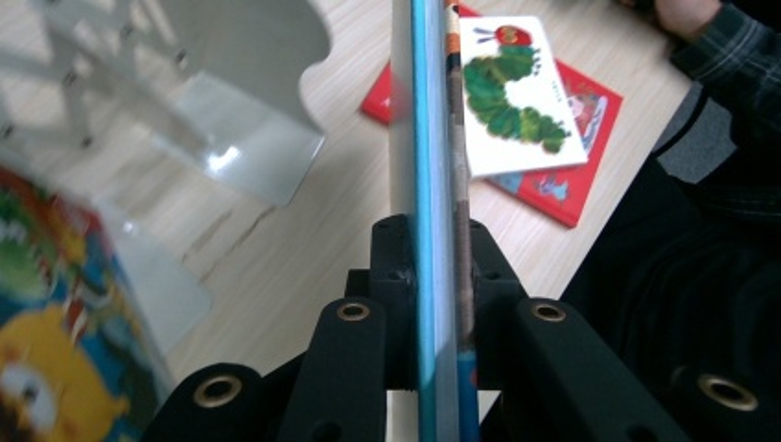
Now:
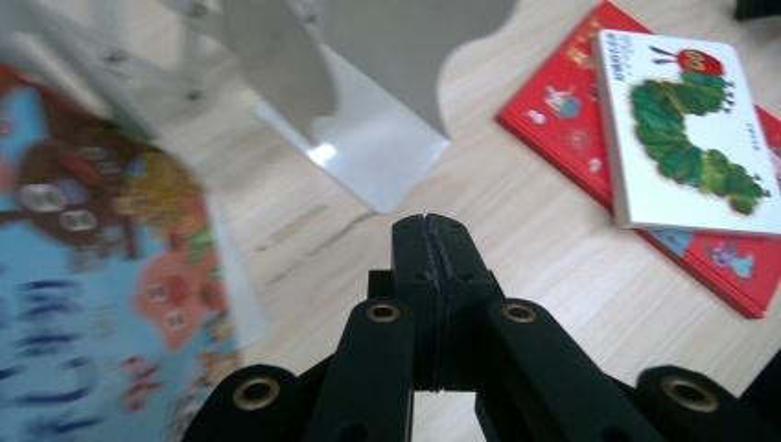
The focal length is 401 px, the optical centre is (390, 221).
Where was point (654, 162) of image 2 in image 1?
[486, 125]
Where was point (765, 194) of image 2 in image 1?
[567, 134]
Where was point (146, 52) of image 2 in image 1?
[29, 104]
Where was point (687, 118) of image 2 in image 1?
[507, 85]
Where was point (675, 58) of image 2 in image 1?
[494, 35]
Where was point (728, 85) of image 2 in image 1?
[536, 52]
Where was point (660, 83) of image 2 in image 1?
[483, 60]
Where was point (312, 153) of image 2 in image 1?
[207, 171]
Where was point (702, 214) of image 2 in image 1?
[524, 158]
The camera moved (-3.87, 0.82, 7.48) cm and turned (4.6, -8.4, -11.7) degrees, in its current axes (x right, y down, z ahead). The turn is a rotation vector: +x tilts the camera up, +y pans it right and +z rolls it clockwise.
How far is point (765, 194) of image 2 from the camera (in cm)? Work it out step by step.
Same point in image 1: (567, 134)
Lens distortion: small
With the camera's turn undone = (567, 134) rotated by (-4.6, 8.4, 11.7) degrees = (652, 208)
Parallax in x = 652 - 765 = -113 px
Pixels from centre = 652 - 390 = 262 px
Depth = (focal length · move right - pixels from centre · move ahead) / parallax = (401 · (-3.87) - 262 · 7.48) / (-113) = (-1551.87 - 1959.76) / (-113) = -3511.63 / (-113) = 31.1 cm
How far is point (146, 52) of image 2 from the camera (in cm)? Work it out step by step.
Same point in image 1: (29, 104)
Lens distortion: small
With the camera's turn undone = (29, 104) rotated by (-4.6, 8.4, 11.7) degrees = (153, 92)
Parallax in y = 92 - 52 = 40 px
Pixels from centre = 92 - 221 = -129 px
Depth = (focal length · move down - pixels from centre · move ahead) / parallax = (401 · 0.82 - (-129) · 7.48) / 40 = (328.82 - (-964.92)) / 40 = 1293.74 / 40 = 32.3 cm
